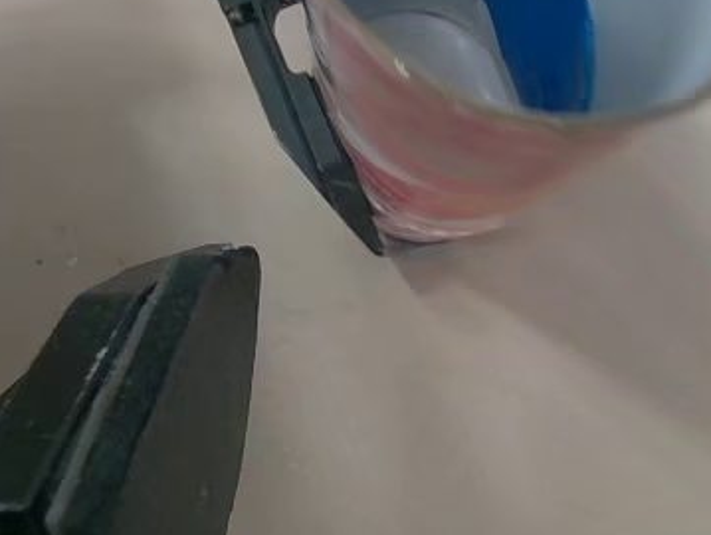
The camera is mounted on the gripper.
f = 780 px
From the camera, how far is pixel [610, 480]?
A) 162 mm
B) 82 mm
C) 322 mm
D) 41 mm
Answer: A
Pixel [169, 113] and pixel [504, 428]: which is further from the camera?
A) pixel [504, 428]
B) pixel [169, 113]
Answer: B
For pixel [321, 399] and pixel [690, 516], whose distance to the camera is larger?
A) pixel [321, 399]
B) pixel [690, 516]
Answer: A
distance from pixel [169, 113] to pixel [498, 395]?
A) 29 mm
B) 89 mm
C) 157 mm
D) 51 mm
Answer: C
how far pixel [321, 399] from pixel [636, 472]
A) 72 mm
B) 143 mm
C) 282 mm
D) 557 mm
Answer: A
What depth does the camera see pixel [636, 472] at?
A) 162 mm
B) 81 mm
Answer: A
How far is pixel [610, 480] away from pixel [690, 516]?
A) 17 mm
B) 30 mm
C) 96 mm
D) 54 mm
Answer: A
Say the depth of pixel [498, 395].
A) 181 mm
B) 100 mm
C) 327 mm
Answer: A
